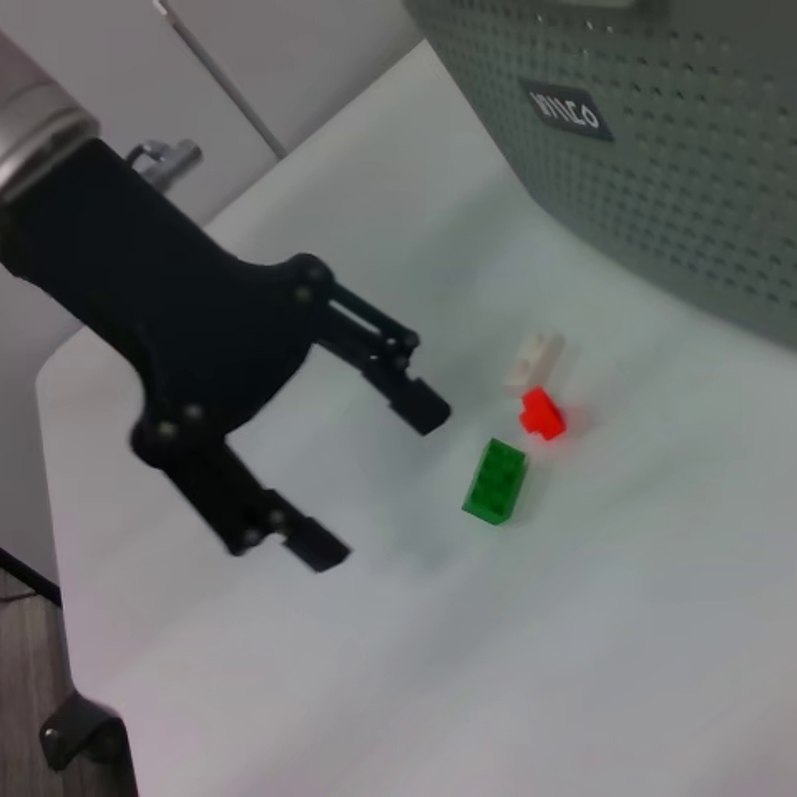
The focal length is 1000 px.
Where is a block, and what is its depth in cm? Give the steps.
Pixel: (497, 482)
Edge pixels: (476, 475), (519, 491)
Apparent size = sqrt((519 - 476)**2 + (491 - 475)**2) = 46 px
Actual size ~ 1.8 cm
Distance = focal length * actual size / apparent size = 1000 * 1.8 / 46 = 39.1 cm
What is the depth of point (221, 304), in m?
0.316
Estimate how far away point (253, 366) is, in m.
0.319
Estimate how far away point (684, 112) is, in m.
0.291
